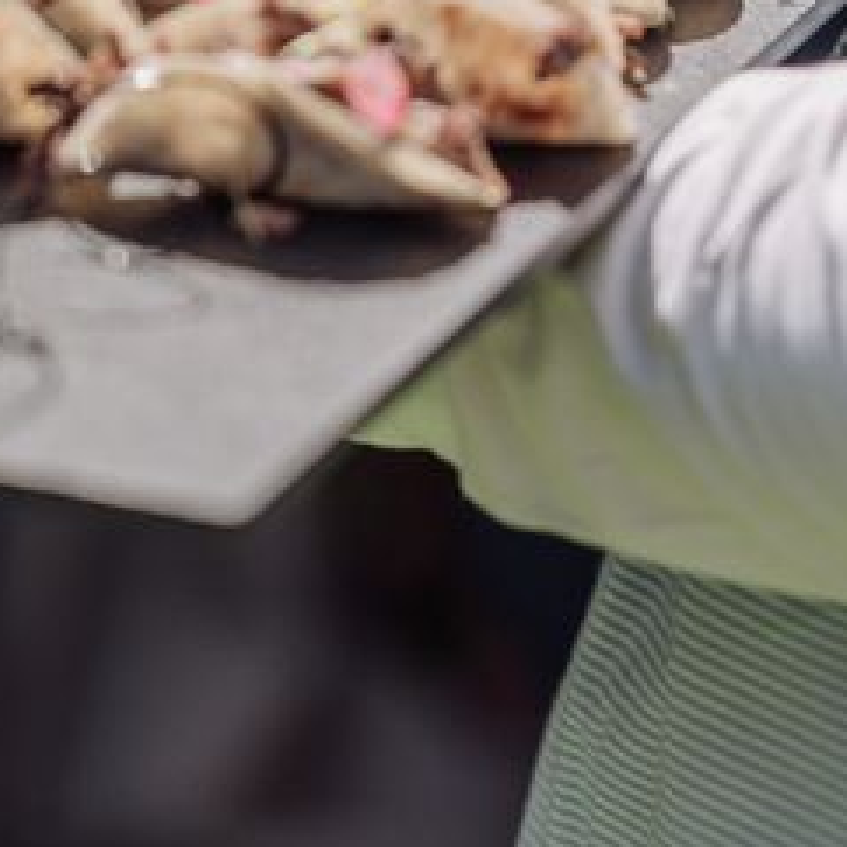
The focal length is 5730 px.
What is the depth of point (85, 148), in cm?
121.8
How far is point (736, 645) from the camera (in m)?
1.31
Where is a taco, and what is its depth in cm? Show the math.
Location: (432, 47)
Edges: (159, 19), (628, 92)
Size in the image = √((628 - 159)² + (92 - 19)²) = 475 px
Physical size ≈ 10.3 cm
Depth = focal length · physical size / size in the image = 5730 · 10.3 / 475 = 124.3 cm
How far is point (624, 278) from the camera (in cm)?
122.3
